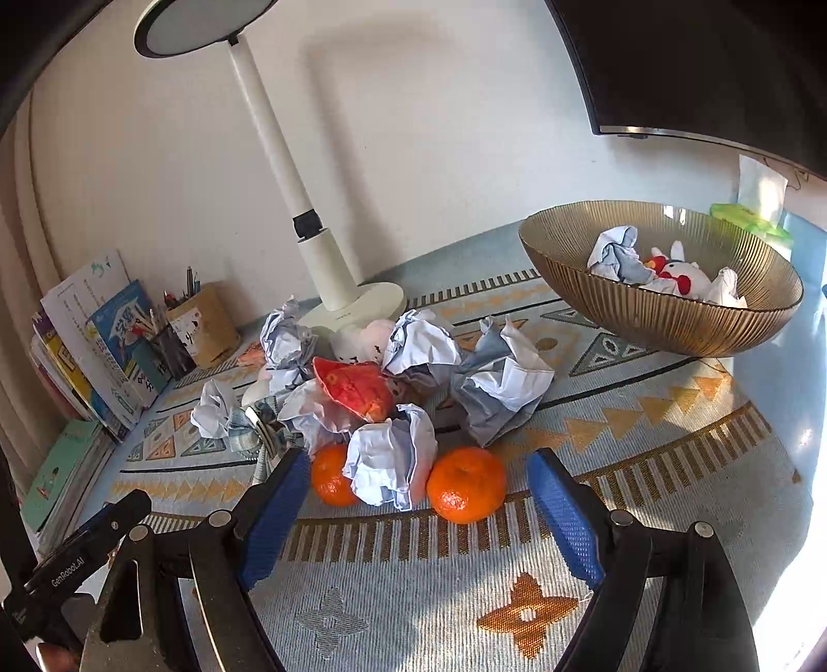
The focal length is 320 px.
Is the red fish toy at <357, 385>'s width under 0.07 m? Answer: Yes
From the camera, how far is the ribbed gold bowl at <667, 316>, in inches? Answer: 5.1 in
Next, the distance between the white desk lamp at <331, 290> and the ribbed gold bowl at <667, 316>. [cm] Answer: 35.7 cm
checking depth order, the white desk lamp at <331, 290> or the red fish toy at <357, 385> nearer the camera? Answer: The red fish toy
